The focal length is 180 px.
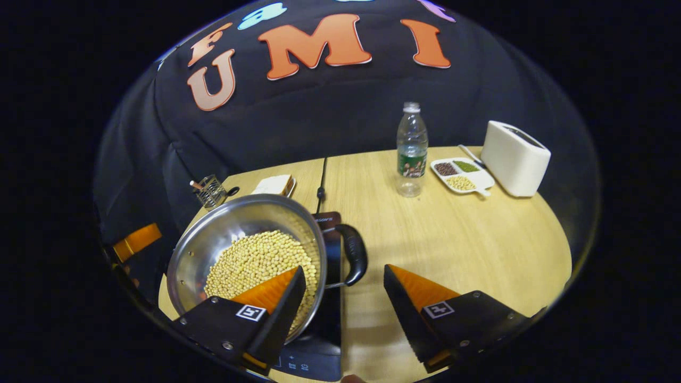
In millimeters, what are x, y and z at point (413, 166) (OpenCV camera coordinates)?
(138, -64, 302)

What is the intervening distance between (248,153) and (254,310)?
68.1 centimetres

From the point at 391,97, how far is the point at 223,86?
62.5 centimetres

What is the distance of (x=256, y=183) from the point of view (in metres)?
0.517

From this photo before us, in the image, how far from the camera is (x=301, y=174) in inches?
20.04

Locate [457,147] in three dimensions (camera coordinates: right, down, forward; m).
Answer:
(0.433, -0.203, 0.503)

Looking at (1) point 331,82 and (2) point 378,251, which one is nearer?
(2) point 378,251

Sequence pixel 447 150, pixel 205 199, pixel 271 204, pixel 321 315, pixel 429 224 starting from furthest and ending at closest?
pixel 447 150 → pixel 205 199 → pixel 429 224 → pixel 271 204 → pixel 321 315

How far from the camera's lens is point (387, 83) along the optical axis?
0.443 meters

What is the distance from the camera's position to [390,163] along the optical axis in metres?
0.482

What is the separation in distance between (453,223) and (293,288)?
29.6 cm

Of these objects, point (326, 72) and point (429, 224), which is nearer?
point (429, 224)

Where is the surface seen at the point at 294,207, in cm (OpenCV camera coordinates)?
(-6.1, 1.7, 21.7)

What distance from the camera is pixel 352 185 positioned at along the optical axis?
42.5 cm

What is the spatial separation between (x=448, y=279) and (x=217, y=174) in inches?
35.74

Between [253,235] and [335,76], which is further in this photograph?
[335,76]

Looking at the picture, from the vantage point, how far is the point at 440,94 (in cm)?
43.9

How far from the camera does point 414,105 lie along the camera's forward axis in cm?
24.4

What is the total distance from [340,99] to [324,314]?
0.619 metres

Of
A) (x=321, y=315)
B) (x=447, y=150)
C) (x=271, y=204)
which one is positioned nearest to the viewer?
(x=321, y=315)

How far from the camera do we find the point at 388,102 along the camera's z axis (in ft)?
1.617

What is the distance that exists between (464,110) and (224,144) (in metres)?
0.989

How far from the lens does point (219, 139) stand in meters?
0.536
